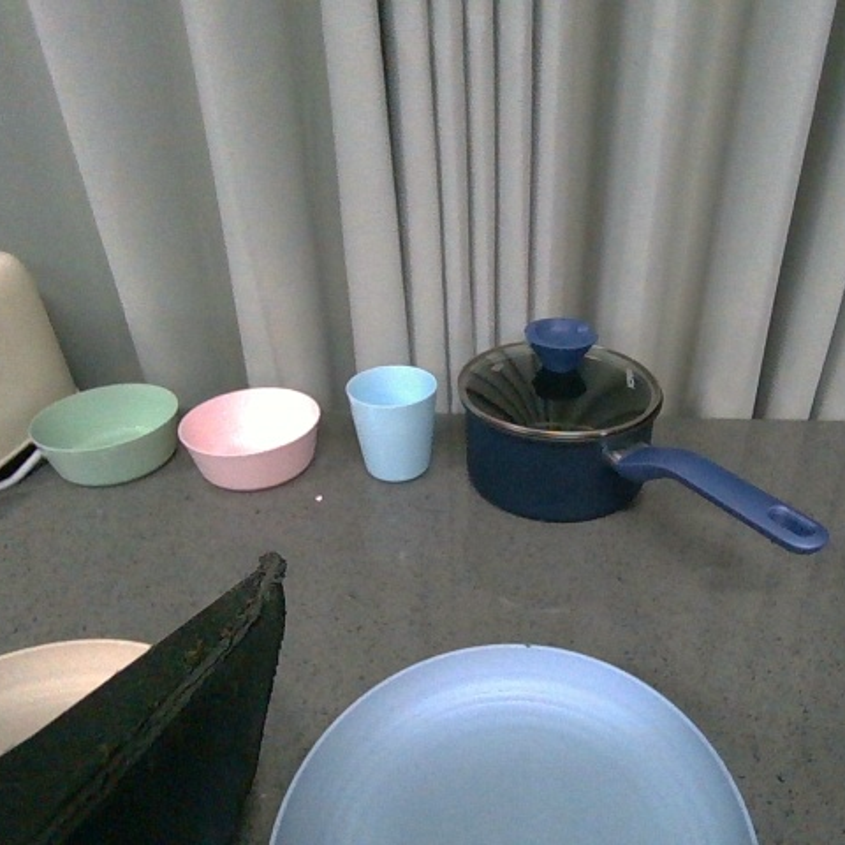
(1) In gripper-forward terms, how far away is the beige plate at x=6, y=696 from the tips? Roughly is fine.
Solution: Projected onto the approach axis, the distance from the fingertips to the beige plate at x=6, y=696 comes to 18 centimeters.
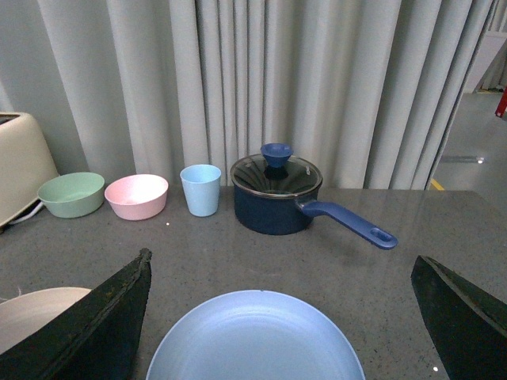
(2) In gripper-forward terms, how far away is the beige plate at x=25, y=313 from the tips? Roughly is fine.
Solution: Projected onto the approach axis, the distance from the fingertips to the beige plate at x=25, y=313 comes to 18 centimeters.
